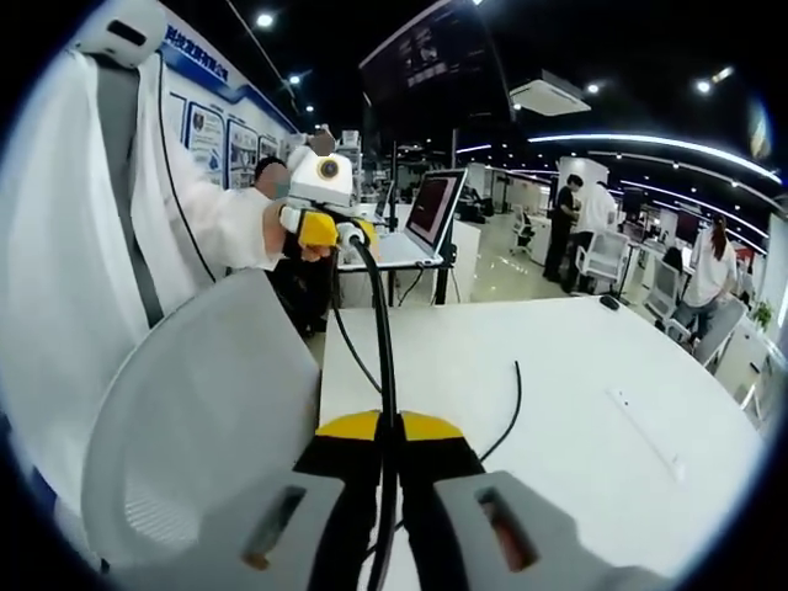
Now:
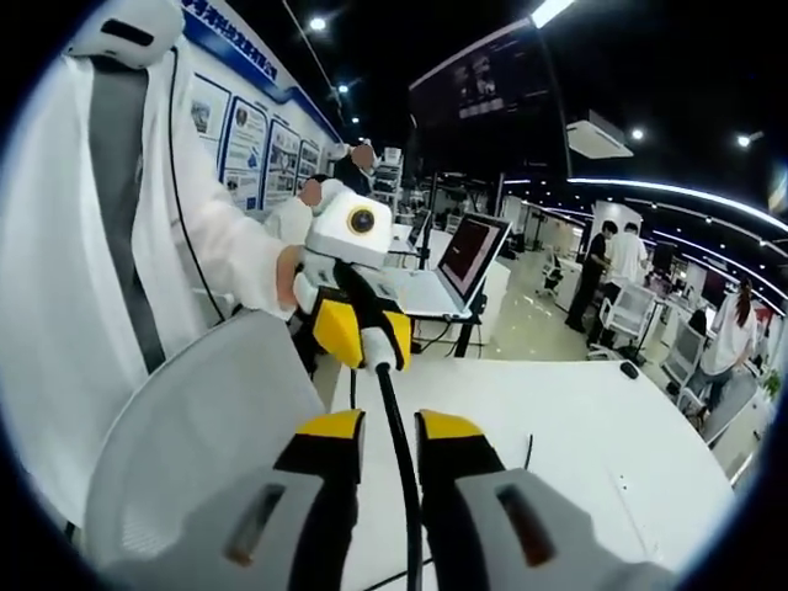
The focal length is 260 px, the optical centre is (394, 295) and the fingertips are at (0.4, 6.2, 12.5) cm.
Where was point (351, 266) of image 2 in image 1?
[324, 205]
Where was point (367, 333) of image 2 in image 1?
[341, 224]
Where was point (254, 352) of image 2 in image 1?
[246, 308]
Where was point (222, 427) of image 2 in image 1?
[223, 383]
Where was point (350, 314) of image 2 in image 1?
[326, 221]
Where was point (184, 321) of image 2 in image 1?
[180, 287]
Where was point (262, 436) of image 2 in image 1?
[265, 402]
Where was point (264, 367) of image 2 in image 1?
[257, 323]
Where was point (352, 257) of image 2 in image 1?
[324, 199]
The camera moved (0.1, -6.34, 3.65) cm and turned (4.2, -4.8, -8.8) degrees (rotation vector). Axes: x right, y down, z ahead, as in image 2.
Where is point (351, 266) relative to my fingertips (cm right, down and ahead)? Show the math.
In image 1: (324, 205)
Lens distortion: too large to triangulate
Depth ≈ 24.0 cm
Right of the camera = (x − centre x) × depth / focal length = (351 − 394) × 24.0 / 260 = -4.0 cm
Down from the camera = (y − centre y) × depth / focal length = (266 − 295) × 24.0 / 260 = -2.7 cm
Offset = (right, down, depth) − fingertips = (-4.0, -2.7, 24.0) − (0.4, 6.2, 12.5) = (-4.4, -8.9, 11.5) cm
Between the fingers? no
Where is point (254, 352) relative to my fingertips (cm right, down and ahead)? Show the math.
In image 1: (246, 308)
Lens distortion: too large to triangulate
Depth ≈ 30.3 cm
Right of the camera ≈ -18.6 cm
Down from the camera ≈ 7.5 cm
Offset = (right, down, depth) − fingertips = (-18.6, 7.5, 30.3) − (0.4, 6.2, 12.5) = (-19.0, 1.3, 17.8) cm
Between the fingers? no
